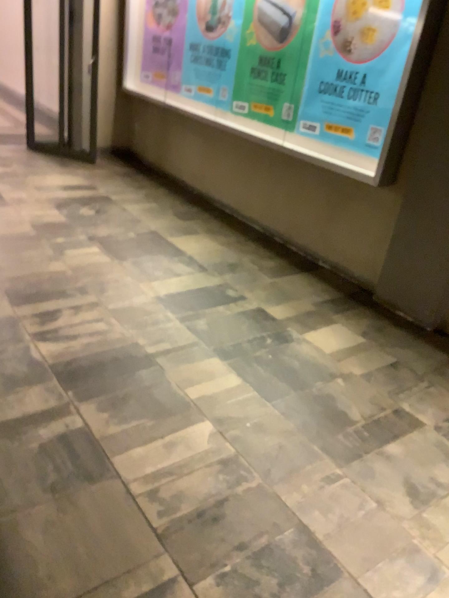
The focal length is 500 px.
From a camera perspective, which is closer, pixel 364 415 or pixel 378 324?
pixel 364 415

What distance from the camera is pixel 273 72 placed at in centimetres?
396

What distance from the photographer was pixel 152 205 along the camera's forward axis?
425cm

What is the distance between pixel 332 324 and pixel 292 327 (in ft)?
0.90

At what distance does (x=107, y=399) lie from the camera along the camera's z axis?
2.13 metres

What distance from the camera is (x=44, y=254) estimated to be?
3.23 m

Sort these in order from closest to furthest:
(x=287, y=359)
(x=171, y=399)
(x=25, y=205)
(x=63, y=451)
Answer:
(x=63, y=451) < (x=171, y=399) < (x=287, y=359) < (x=25, y=205)

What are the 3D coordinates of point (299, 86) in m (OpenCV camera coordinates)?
(0.56, -1.53, 3.71)

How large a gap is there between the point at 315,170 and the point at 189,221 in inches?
42.8

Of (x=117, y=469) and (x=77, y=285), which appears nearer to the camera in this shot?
(x=117, y=469)

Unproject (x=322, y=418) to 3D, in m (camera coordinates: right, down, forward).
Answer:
(0.44, 0.56, 2.23)

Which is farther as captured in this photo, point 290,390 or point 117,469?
point 290,390

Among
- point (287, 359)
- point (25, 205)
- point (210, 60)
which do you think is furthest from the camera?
point (210, 60)

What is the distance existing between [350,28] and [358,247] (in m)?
1.45

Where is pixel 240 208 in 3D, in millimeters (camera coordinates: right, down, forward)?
(157, -771, 4570)

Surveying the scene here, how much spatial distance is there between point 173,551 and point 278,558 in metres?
0.34

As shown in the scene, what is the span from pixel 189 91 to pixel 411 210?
276 cm

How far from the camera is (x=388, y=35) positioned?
10.1 feet

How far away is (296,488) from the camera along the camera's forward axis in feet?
6.09

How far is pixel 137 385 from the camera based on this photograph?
7.36 feet

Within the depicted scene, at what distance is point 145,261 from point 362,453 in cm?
190

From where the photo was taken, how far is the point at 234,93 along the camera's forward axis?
4383 mm

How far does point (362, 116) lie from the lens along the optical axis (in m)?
3.31
